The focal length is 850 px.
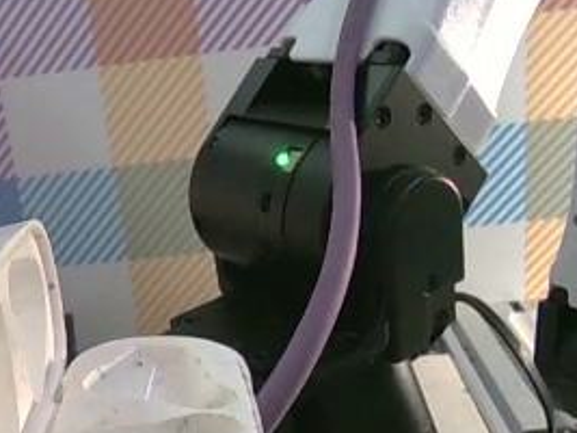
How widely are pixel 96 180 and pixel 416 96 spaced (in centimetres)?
52.6

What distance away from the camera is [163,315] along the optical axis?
2.559 ft

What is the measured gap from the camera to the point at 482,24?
27.5cm

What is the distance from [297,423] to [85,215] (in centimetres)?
50.9

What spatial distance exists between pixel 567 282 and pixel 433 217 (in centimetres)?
22.4

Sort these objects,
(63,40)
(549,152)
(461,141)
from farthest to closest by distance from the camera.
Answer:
(549,152) > (63,40) > (461,141)

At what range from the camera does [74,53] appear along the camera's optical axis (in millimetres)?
704

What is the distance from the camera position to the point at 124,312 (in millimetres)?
775

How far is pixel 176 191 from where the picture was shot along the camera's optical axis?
746 mm

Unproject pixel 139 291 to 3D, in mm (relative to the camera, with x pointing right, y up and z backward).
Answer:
(-138, -69, -771)

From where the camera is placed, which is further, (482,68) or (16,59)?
(16,59)

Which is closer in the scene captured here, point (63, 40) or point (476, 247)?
point (63, 40)

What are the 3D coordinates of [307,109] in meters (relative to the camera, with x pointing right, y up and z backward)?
(0.005, 0.033, -0.269)

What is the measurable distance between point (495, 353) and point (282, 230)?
494 millimetres

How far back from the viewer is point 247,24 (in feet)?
2.327

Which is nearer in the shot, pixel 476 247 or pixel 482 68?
pixel 482 68

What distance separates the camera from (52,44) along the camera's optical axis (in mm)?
700

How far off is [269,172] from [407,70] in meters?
0.049

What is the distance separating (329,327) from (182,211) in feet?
1.774

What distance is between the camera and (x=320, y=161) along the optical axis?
24.7cm

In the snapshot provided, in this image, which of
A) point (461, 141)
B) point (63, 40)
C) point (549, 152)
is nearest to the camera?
point (461, 141)

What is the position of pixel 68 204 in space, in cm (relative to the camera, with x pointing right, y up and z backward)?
(-19.7, 1.1, -74.2)

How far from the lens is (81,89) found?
0.714 m
